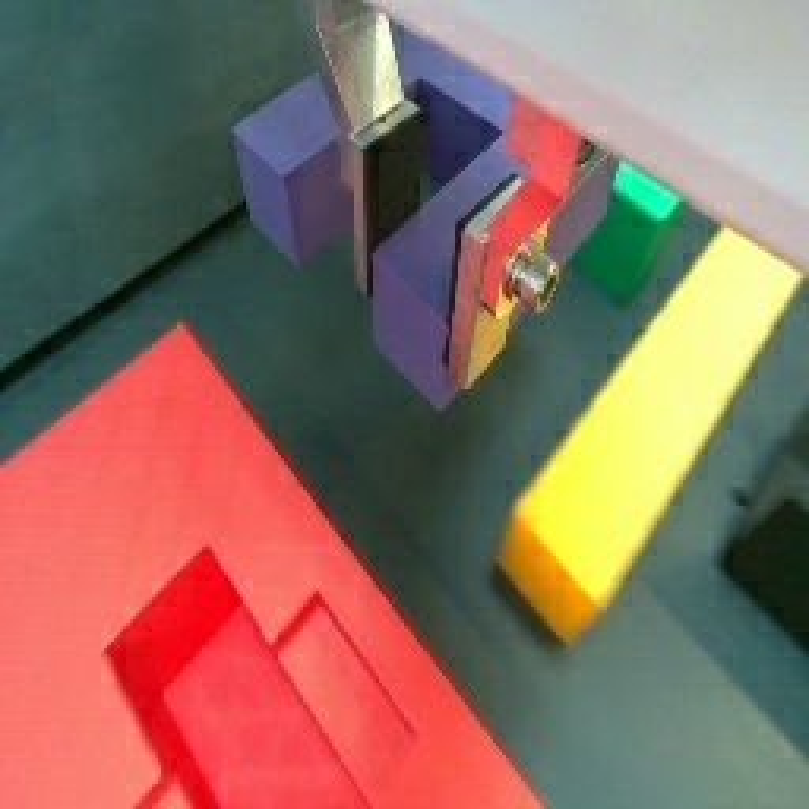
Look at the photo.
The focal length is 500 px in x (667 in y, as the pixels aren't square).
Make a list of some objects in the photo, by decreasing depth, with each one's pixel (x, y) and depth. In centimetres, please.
- green block: [620, 254]; 25.6 cm
- black block: [769, 560]; 18.6 cm
- yellow rectangular block: [583, 523]; 17.3 cm
- red board with cutouts: [181, 620]; 15.9 cm

